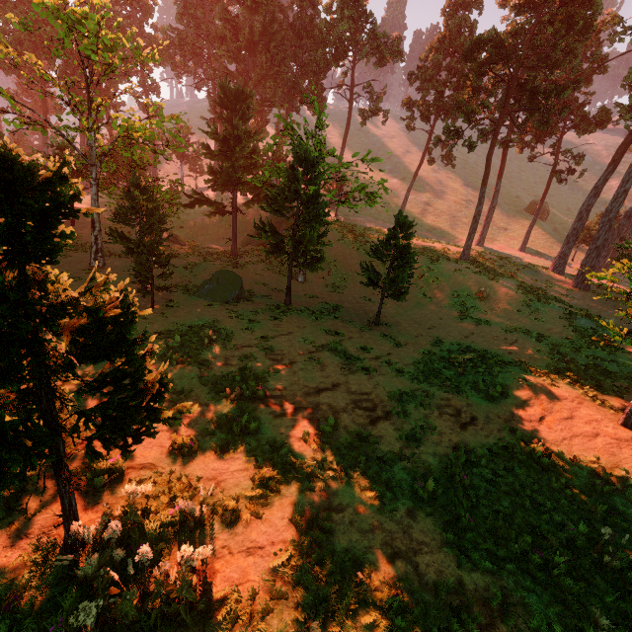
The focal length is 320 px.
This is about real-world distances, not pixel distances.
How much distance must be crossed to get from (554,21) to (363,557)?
32816mm

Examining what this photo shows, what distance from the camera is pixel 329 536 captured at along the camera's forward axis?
6055 millimetres

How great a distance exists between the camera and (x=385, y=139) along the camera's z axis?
77.1m

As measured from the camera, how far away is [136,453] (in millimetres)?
7410

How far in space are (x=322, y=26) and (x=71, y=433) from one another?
46.9 m

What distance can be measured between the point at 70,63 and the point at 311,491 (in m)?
55.6

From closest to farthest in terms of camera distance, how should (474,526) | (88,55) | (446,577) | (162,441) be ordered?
(446,577) → (474,526) → (162,441) → (88,55)

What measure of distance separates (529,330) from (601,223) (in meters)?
14.7

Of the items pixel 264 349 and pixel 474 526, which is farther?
pixel 264 349

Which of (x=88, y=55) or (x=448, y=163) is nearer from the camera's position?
(x=88, y=55)

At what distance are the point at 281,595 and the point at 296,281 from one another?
20.9 m

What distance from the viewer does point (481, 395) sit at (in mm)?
12164

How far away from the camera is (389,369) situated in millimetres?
13148

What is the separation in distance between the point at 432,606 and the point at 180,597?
402 centimetres

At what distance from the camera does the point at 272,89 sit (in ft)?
137

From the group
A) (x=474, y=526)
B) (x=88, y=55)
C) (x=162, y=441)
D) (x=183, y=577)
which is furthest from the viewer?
(x=88, y=55)

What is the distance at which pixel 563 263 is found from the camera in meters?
29.2

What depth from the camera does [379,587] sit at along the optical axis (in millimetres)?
5305

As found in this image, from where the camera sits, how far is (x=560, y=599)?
5.61 m

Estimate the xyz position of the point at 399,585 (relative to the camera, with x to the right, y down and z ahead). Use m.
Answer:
(1.43, 4.62, 5.43)

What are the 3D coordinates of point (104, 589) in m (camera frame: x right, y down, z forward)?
(-2.78, 3.59, 4.15)

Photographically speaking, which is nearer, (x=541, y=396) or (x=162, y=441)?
(x=162, y=441)

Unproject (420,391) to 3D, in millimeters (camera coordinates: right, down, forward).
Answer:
(3845, 2788, 11664)
